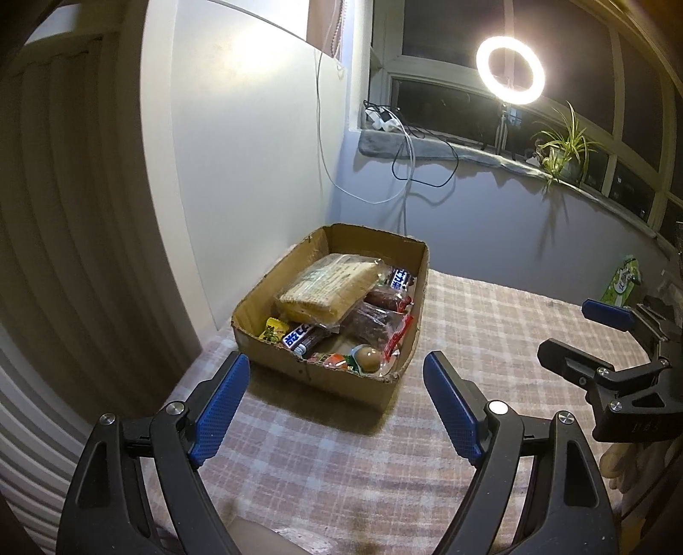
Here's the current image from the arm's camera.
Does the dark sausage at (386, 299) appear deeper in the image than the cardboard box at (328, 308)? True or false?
True

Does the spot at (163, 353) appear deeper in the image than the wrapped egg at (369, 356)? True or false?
True

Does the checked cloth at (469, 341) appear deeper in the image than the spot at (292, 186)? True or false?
False

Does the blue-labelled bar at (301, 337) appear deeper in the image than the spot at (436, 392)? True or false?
True

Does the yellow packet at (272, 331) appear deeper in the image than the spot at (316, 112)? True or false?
False

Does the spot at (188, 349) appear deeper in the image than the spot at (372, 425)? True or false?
True

